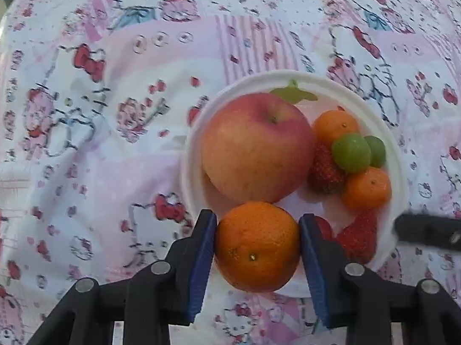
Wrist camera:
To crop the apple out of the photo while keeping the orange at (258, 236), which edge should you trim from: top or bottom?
Top

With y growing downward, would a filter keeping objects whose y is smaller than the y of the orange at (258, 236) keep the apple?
Yes

